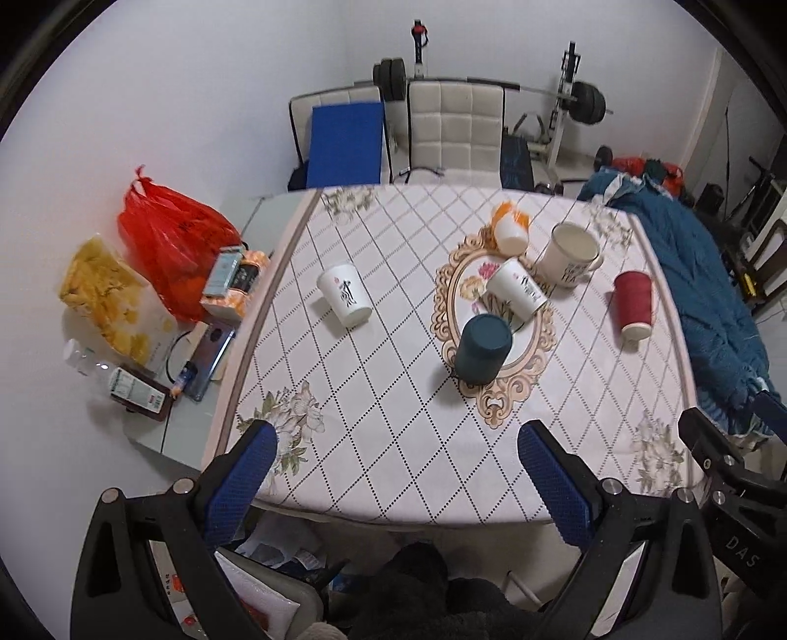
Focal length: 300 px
<question>After turning the image 90 degrees counterclockwise, is the red ribbed cup @ (x=633, y=304) above or below the dark teal cup @ (x=483, y=348)?
a) below
b) above</question>
<answer>b)</answer>
<question>To get the white enamel mug more centred, should the arm rotate the camera a bit left?
a) yes
b) no</question>
<answer>b)</answer>
<question>If a level laser beam moves downward across the image from its top, which of the orange-white cup @ (x=512, y=229) or the dark teal cup @ (x=483, y=348) does it cross first?
a) the dark teal cup
b) the orange-white cup</question>
<answer>b)</answer>
<question>Mirror the photo across its vertical centre line. From the orange-white cup @ (x=512, y=229), which way is the red ribbed cup @ (x=633, y=304) now, right or left?
a) left
b) right</question>
<answer>a)</answer>
<question>Should a planner that only sees the right half of the picture be able to grasp the orange-white cup @ (x=512, y=229)?
a) no
b) yes</question>
<answer>b)</answer>
